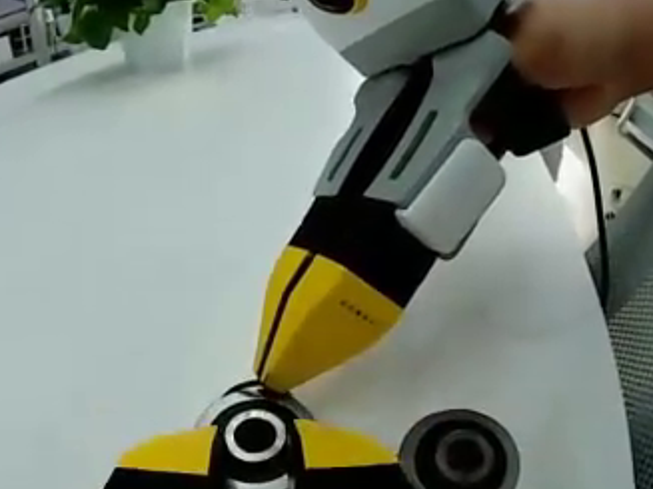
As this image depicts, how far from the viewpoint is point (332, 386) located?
0.163 m

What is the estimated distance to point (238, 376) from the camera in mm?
165

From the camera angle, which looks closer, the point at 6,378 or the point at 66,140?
the point at 6,378

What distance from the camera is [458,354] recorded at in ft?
0.585

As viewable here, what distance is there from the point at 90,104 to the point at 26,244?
0.374 meters

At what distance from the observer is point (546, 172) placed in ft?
1.116

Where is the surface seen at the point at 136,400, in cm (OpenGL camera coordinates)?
(-7.5, -6.4, -15.0)

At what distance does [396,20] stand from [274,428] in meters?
0.138

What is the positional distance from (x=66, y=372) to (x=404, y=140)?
168 millimetres

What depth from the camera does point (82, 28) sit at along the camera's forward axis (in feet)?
1.914

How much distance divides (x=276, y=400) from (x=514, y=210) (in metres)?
0.224

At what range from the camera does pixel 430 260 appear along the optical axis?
0.409ft

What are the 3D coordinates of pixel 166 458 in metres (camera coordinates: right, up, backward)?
(-0.035, -0.049, -0.082)

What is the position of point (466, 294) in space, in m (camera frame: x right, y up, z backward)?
(0.073, -0.026, -0.211)

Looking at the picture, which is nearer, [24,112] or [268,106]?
[268,106]

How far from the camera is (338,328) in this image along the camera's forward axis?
123 millimetres

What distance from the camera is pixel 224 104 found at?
47.6cm

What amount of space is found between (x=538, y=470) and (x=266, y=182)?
0.253m

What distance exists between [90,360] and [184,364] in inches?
1.77

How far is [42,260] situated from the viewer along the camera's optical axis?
0.221m

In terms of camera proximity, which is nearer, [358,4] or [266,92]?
[358,4]

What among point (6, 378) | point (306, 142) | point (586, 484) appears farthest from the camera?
point (306, 142)

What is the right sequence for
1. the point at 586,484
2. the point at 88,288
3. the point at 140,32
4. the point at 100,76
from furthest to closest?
the point at 100,76 > the point at 140,32 > the point at 88,288 > the point at 586,484
